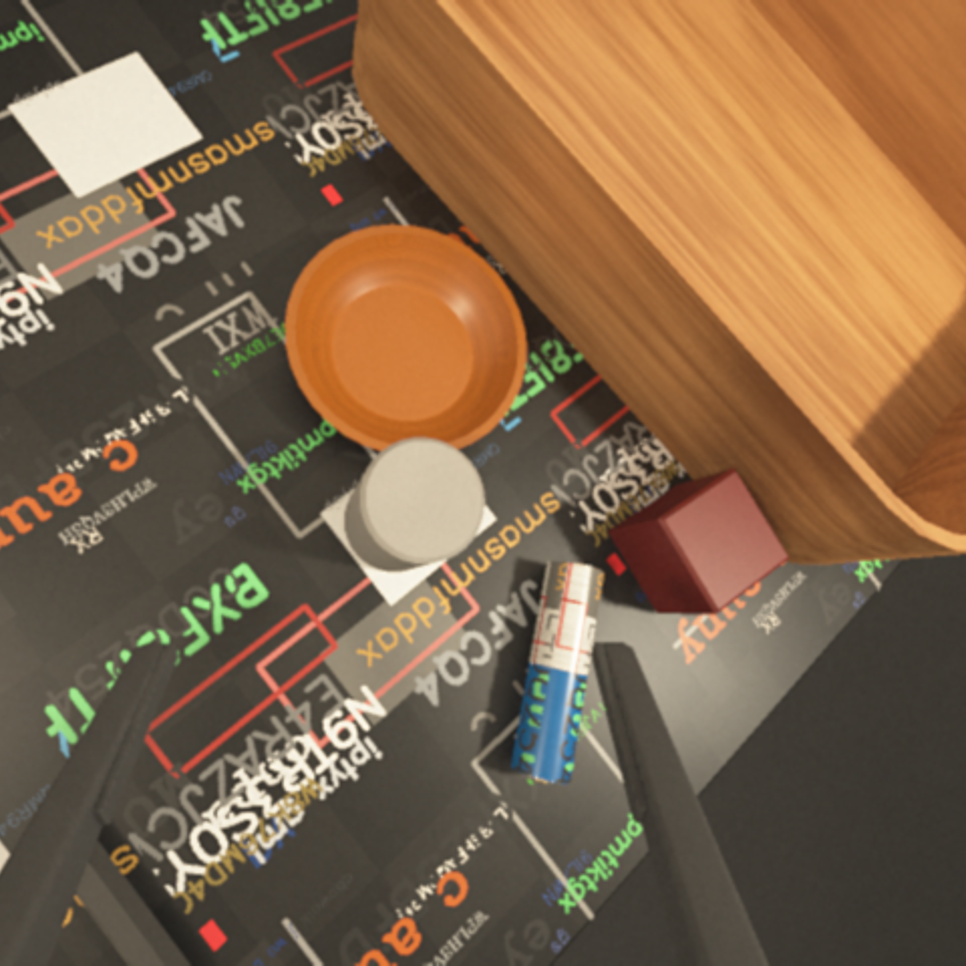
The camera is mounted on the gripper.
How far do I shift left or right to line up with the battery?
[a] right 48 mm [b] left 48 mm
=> a
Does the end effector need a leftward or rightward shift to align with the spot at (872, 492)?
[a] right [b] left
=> a
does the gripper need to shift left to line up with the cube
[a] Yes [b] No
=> b
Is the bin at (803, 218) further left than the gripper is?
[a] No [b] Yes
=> a
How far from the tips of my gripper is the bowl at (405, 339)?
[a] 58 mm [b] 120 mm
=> b
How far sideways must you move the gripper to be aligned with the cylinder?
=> right 5 mm
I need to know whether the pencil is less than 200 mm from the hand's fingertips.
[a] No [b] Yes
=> b
